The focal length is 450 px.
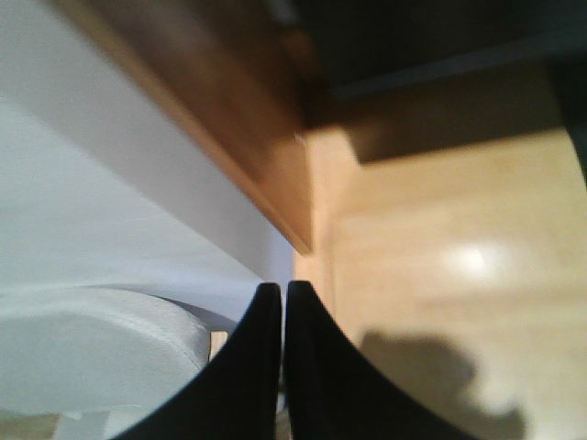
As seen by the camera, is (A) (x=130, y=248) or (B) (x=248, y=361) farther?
(A) (x=130, y=248)

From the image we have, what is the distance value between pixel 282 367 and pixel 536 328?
333 mm

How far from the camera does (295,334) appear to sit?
93mm

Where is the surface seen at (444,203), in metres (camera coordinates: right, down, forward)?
(0.154, 0.004, 0.436)

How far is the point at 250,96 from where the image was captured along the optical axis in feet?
1.25

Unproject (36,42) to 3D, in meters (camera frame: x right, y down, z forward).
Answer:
(-0.145, -0.093, 0.269)

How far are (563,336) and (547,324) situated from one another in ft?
0.04

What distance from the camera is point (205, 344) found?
53.3 centimetres

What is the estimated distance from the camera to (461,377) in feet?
1.19

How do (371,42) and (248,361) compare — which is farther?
(371,42)

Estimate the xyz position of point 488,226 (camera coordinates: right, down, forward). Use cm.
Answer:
(18.5, 2.5, 41.3)

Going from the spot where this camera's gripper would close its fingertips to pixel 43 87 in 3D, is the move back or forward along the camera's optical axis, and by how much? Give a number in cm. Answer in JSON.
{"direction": "forward", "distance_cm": 14.9}

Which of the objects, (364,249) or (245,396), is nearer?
(245,396)

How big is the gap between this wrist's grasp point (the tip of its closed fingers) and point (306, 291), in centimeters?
1.3

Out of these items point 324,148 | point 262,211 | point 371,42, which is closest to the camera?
point 371,42

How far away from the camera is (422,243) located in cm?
42.2

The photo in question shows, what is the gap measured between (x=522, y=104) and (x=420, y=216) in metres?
0.15

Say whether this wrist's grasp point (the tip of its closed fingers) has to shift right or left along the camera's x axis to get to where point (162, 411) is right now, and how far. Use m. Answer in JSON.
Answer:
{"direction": "left", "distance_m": 0.017}

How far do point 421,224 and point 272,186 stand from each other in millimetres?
148

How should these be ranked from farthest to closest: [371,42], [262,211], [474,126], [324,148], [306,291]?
[324,148], [474,126], [262,211], [371,42], [306,291]

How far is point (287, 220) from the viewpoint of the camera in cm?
41.7

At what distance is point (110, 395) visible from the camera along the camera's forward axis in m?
0.63

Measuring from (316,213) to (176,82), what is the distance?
254 millimetres

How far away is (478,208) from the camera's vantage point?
42.4cm

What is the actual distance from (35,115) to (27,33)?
4.9cm

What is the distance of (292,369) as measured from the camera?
99 mm

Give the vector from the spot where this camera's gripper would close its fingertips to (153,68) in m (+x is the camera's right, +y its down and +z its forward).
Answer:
(-0.069, -0.100, 0.121)
